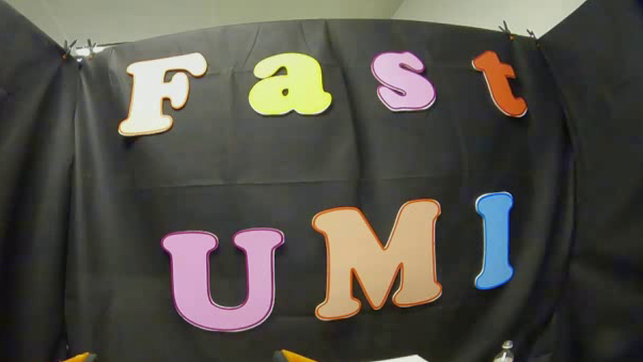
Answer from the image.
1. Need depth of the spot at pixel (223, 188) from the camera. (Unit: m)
0.802
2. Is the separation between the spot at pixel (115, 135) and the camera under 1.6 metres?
yep
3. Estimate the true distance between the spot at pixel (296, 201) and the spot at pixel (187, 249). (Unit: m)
0.291
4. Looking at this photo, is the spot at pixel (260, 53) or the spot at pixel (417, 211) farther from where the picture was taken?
spot at pixel (260, 53)
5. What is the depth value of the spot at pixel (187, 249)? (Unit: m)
0.737
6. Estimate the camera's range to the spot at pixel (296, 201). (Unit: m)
0.818
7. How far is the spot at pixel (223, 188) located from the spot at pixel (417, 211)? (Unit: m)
0.486
